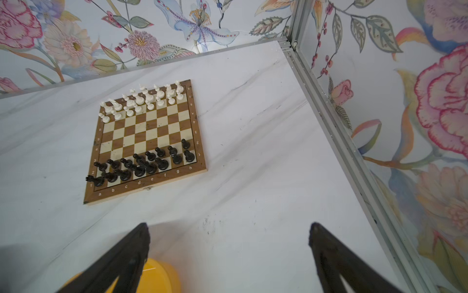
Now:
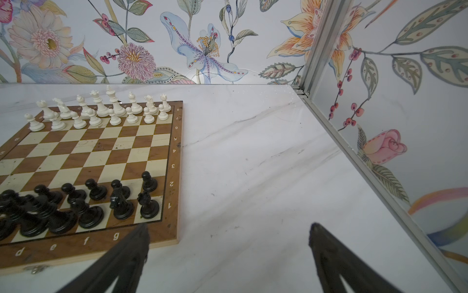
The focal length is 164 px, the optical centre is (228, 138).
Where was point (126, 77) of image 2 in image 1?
[138, 60]
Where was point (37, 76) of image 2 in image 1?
[73, 74]
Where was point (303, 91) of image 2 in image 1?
[290, 42]
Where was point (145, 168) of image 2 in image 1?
[180, 136]
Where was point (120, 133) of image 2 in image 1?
[157, 114]
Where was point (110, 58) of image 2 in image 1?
[122, 48]
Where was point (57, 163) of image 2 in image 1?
[131, 140]
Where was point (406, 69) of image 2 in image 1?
[358, 30]
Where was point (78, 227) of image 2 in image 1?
[159, 170]
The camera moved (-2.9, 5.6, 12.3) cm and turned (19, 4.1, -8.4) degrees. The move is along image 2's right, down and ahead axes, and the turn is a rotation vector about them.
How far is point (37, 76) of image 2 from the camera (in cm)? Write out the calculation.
Same point in image 1: (73, 74)
Lens distortion: small
Without the rotation = (73, 74) rotated by (-19, -4.1, 8.4) degrees = (72, 107)
Disparity in x = 72 - 37 = 35 px
Pixels from centre = 72 - 228 = -156 px
Depth = (focal length * move right - pixels from centre * move ahead) / disparity = (164 * (-2.9) - (-156) * 12.3) / 35 = (-475.6 - (-1918.8)) / 35 = 1443.2 / 35 = 41.2 cm
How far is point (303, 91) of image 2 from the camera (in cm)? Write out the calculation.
Same point in image 1: (290, 42)
Lens distortion: small, but non-square pixels can throw off triangulation
Depth by eye ≈ 47.4 cm
